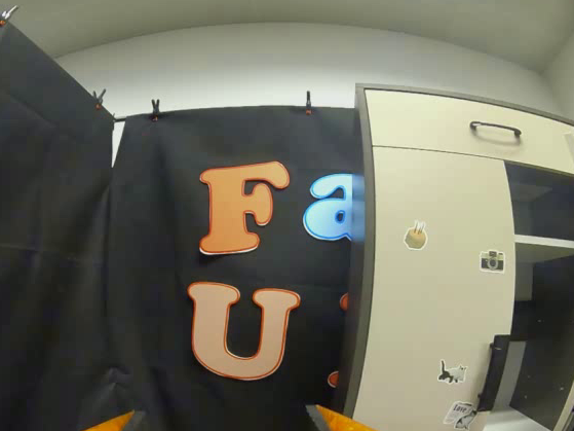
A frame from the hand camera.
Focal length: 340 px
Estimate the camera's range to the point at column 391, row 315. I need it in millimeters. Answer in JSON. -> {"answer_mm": 471}
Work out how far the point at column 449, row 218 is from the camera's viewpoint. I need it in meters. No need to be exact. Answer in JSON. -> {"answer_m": 0.51}
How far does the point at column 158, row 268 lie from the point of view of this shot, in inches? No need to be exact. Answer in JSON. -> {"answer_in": 38}
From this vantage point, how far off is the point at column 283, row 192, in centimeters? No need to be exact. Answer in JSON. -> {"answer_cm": 101}
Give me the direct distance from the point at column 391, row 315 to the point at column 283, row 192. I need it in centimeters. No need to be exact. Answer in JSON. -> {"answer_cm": 62}
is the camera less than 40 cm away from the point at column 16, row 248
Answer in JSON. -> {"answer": false}
